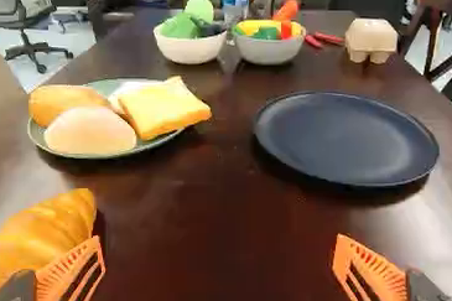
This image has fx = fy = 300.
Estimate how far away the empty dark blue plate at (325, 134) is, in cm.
41.6
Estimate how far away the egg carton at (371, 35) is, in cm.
71.2
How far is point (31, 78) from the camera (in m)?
2.560
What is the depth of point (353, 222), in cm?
32.4
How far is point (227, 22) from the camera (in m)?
0.748
